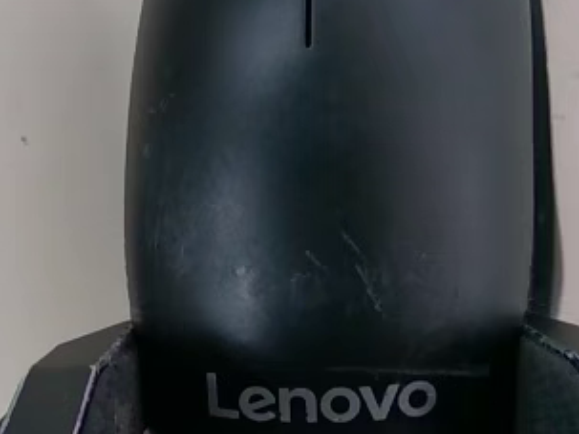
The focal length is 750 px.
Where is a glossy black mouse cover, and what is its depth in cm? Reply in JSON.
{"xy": [331, 171], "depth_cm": 8.3}
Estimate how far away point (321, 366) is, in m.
0.082
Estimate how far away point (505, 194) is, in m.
0.087
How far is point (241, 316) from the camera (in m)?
0.084
